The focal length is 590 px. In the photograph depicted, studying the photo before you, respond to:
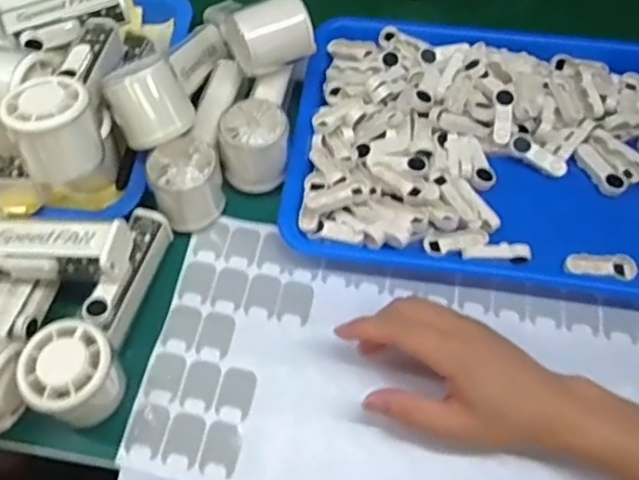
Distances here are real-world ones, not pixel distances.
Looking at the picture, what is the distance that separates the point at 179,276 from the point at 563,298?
0.298m

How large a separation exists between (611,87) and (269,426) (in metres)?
0.403

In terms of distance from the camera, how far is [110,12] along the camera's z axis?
1.615 ft

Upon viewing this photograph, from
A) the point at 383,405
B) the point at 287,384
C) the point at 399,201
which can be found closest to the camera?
the point at 383,405

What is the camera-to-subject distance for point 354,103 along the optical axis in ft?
1.670

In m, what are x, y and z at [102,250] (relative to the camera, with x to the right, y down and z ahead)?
(-0.147, 0.006, 0.395)

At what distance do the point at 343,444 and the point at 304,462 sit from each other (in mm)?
29

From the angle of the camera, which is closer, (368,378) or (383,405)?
(383,405)

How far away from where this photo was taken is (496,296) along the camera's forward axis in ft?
1.506

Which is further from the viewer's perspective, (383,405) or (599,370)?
(599,370)

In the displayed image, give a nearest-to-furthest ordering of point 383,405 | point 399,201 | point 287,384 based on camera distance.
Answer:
point 383,405 < point 287,384 < point 399,201

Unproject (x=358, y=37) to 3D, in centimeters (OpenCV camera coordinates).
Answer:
(3.6, -19.1, 54.0)

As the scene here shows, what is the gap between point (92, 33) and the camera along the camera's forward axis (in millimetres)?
462

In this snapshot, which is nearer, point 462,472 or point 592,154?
point 462,472

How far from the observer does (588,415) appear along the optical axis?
0.380 metres

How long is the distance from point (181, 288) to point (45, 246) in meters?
0.106

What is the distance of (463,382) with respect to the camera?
377 millimetres

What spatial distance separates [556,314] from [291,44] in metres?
0.293

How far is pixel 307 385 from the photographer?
436mm

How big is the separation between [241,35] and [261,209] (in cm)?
14.3

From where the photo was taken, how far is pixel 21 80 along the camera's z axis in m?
0.405

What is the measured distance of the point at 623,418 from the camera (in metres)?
0.385

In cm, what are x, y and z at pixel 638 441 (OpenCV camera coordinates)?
(19.1, 11.9, 37.3)
